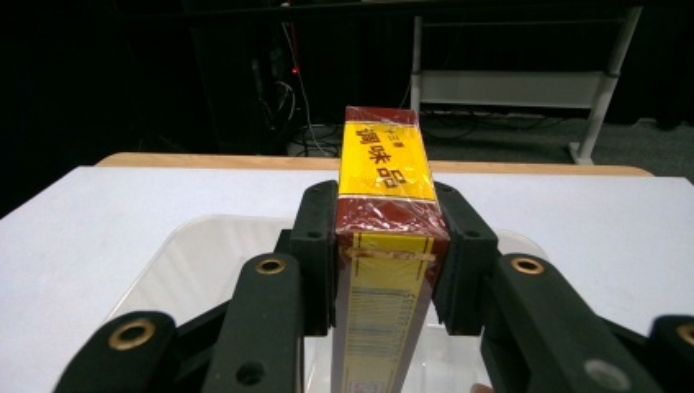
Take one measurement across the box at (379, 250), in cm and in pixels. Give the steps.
Real size ~ 2.3 cm
Opposite edges: (340, 249), (445, 252)
Size in pixels = sqrt((445 - 340)**2 + (252 - 249)**2) = 105 px
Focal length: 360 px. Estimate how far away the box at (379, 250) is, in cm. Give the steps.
Depth = focal length * real size / size in pixels = 360 * 2.3 / 105 = 7.9 cm
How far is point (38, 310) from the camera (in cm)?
31.6
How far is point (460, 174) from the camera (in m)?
0.428
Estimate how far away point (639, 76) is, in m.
1.764
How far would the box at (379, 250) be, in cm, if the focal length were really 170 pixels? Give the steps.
Depth = focal length * real size / size in pixels = 170 * 2.3 / 105 = 3.7 cm
